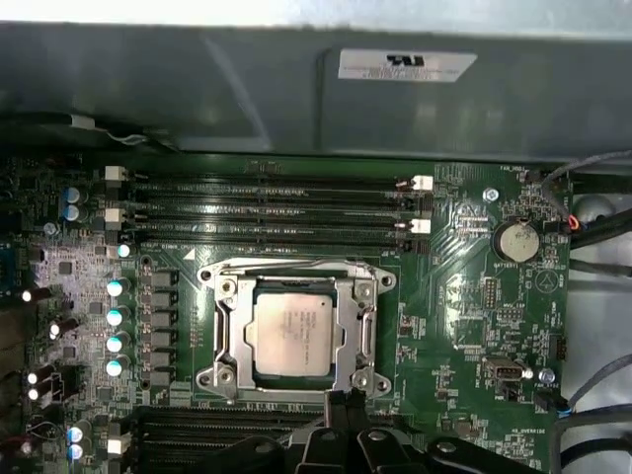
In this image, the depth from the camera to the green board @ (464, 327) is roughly 20.5 cm.
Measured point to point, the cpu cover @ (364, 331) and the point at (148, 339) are 11.3 cm apart.
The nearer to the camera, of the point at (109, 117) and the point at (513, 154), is the point at (109, 117).
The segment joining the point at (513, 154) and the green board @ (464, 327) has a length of 9.0 cm.
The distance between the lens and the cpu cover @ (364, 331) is 19.9 cm.
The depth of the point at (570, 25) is 5.3 cm.
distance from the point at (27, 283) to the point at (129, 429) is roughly 9.4 cm
